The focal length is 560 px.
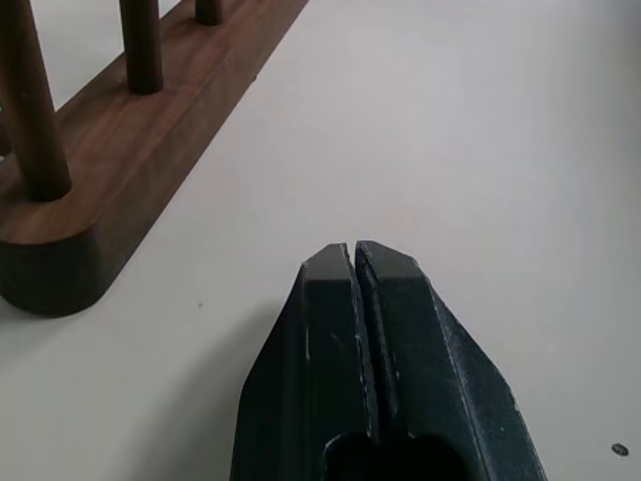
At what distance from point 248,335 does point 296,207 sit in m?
0.04

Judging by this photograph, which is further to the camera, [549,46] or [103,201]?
[549,46]

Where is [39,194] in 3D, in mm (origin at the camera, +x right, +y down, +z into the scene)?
(-48, -8, 93)

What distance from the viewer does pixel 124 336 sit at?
0.10 meters

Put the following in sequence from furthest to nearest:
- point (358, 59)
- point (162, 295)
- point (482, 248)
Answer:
point (358, 59)
point (482, 248)
point (162, 295)

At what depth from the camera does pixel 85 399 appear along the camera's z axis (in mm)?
92

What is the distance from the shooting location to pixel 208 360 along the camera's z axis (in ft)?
0.33

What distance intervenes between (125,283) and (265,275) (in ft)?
0.09

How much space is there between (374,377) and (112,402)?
4.9 cm

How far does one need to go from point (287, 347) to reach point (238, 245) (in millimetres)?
52

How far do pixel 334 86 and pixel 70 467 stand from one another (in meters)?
0.12

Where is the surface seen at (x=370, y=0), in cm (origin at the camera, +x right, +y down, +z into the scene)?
(1.9, -9.3, 21.3)

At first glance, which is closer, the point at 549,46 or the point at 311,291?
the point at 311,291

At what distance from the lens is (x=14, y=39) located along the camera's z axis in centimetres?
7.6

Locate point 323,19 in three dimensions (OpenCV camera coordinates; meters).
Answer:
(0.001, -0.079, 0.197)

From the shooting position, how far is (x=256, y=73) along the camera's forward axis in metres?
0.17

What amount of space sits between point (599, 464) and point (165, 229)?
9.3cm

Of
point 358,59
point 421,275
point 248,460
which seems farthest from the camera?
point 358,59

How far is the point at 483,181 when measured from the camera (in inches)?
5.77

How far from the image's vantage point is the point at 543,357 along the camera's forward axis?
112 mm

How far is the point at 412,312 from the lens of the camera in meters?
0.07

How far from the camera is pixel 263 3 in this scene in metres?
0.16

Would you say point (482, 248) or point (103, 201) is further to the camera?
point (482, 248)
